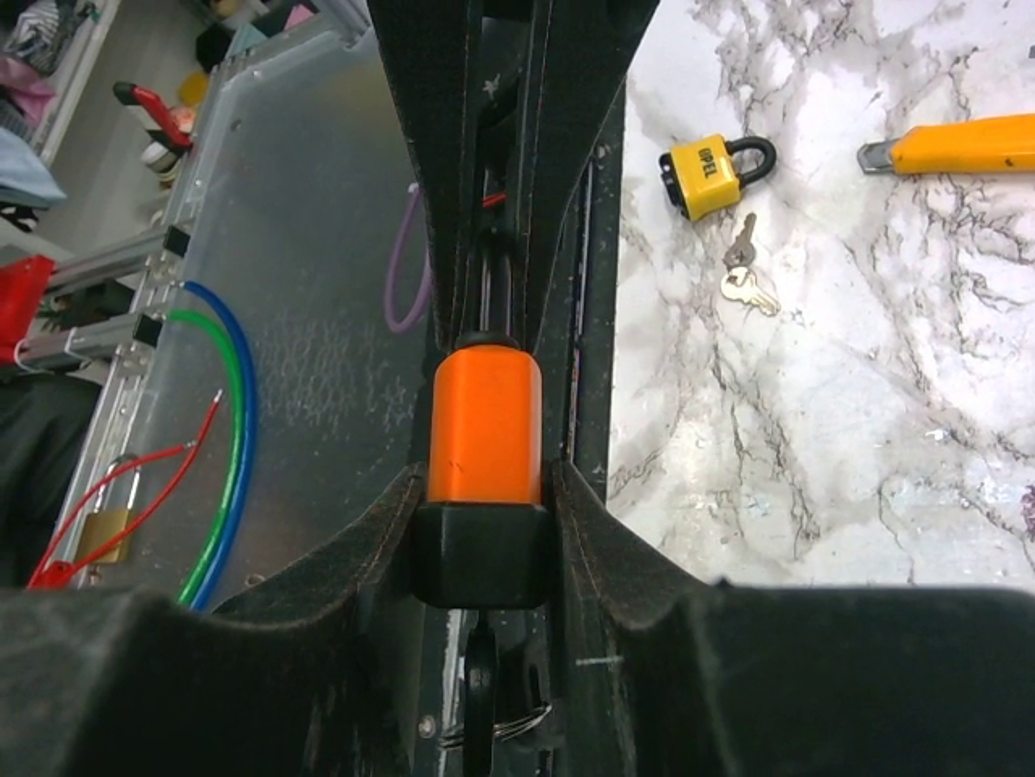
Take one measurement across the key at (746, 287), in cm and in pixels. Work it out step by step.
Real size ~ 3.7 cm
Endpoints: (724, 276), (778, 303)
Apparent size = sqrt((778 - 724)**2 + (303 - 276)**2) = 60 px
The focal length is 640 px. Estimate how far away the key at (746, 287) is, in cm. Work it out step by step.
Depth = focal length * real size / apparent size = 640 * 3.7 / 60 = 39.5 cm
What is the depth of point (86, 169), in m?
2.09
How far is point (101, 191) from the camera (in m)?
2.13
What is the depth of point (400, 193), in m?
0.58
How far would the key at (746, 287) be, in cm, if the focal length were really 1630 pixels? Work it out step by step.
Depth = focal length * real size / apparent size = 1630 * 3.7 / 60 = 100.5 cm
